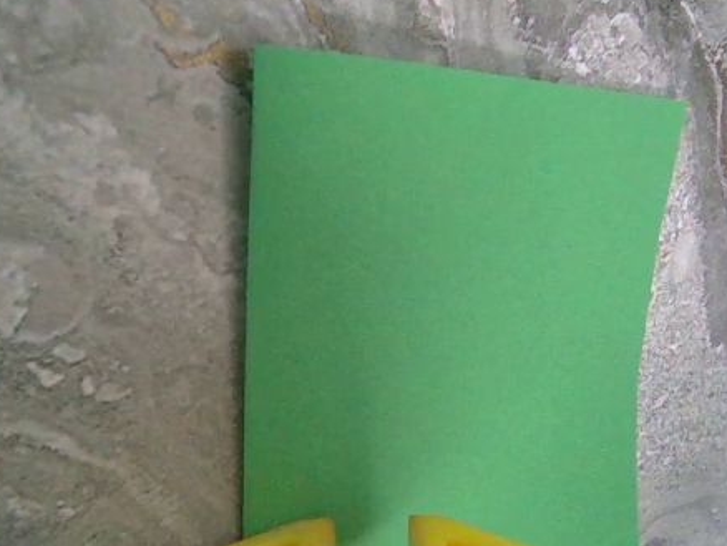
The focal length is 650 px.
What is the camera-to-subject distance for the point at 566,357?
4.72 inches

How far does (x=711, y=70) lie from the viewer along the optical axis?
137 mm

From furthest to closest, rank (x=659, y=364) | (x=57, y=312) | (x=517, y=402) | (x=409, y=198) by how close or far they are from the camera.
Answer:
1. (x=659, y=364)
2. (x=517, y=402)
3. (x=409, y=198)
4. (x=57, y=312)

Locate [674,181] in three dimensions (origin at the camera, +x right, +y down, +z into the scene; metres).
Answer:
(0.065, -0.019, 0.136)

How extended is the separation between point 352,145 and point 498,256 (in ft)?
0.111

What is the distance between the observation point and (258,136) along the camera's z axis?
0.236ft

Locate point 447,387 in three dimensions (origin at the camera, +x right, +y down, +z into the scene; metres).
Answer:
(0.013, 0.018, 0.100)

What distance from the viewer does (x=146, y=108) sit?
0.065 meters

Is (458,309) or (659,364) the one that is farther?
(659,364)

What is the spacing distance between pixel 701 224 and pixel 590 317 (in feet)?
0.154

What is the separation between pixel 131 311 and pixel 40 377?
1.1 cm

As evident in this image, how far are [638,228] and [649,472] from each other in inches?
2.64

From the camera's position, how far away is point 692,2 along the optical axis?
0.127 metres

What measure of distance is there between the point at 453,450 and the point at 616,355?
4.7 cm

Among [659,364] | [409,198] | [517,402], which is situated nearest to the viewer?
[409,198]

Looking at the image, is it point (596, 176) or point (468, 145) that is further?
point (596, 176)

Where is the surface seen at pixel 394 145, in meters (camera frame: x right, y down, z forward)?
(0.004, -0.016, 0.084)

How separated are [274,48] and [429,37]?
0.025 metres

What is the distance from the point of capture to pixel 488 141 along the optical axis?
0.311 feet

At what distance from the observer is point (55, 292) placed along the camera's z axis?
62 mm

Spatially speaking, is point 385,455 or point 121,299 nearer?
point 121,299

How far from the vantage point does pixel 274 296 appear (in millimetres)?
77

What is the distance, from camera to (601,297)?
0.406 feet
